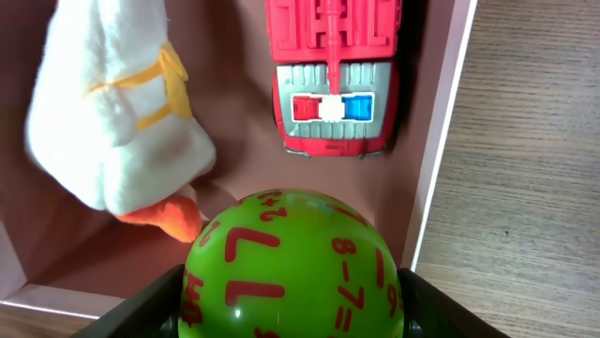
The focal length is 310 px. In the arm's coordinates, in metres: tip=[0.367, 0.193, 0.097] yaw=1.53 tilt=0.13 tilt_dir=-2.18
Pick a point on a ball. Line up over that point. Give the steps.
Ball: pixel (291, 277)
Going straight down, the gripper lands at: (316, 163)
Error right in the image ~ 0.001 m
Error up in the image ~ 0.018 m, after correcting for the viewing angle (in raw pixels, the point is below the landing spot)
Image right, in the arm's axes = (cos(yaw), sin(yaw)) = (cos(1.53), sin(1.53)) = (0.041, 0.999)
Image up, in the arm's axes = (-sin(yaw), cos(yaw)) = (-0.999, 0.041)
Move = error right * image right + error up * image up = 0.001 * (0.041, 0.999) + 0.018 * (-0.999, 0.041) = (-0.018, 0.002) m
Target = tip + move = (0.367, 0.193) + (-0.018, 0.002) = (0.349, 0.195) m
Length of the move = sqrt((-0.018)**2 + 0.002**2) = 0.018 m
Lined up before moving (within 0.02 m)? 0.018 < 0.02, so yes
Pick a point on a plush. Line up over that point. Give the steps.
Plush: pixel (117, 140)
Going straight down, the gripper lands at: (316, 163)
Error right in the image ~ -0.081 m
Error up in the image ~ 0.032 m
Image right, in the arm's axes = (cos(yaw), sin(yaw)) = (cos(1.53), sin(1.53)) = (0.041, 0.999)
Image up, in the arm's axes = (-sin(yaw), cos(yaw)) = (-0.999, 0.041)
Move = error right * image right + error up * image up = -0.081 * (0.041, 0.999) + 0.032 * (-0.999, 0.041) = (-0.035, -0.080) m
Target = tip + move = (0.367, 0.193) + (-0.035, -0.080) = (0.332, 0.113) m
Length of the move = sqrt((-0.035)**2 + (-0.080)**2) = 0.087 m
Lined up before moving (within 0.02 m)? 0.087 >= 0.02, so no
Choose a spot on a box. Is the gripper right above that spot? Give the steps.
Box: pixel (80, 259)
Going straight down, the gripper lands at: (316, 163)
Error right in the image ~ -0.136 m
Error up in the image ~ -0.048 m
Image right, in the arm's axes = (cos(yaw), sin(yaw)) = (cos(1.53), sin(1.53)) = (0.041, 0.999)
Image up, in the arm's axes = (-sin(yaw), cos(yaw)) = (-0.999, 0.041)
Move = error right * image right + error up * image up = -0.136 * (0.041, 0.999) + (-0.048) * (-0.999, 0.041) = (0.042, -0.138) m
Target = tip + move = (0.367, 0.193) + (0.042, -0.138) = (0.409, 0.055) m
Length of the move = sqrt(0.042**2 + (-0.138)**2) = 0.144 m
Lined up (within 0.02 m)? 0.144 >= 0.02, so no
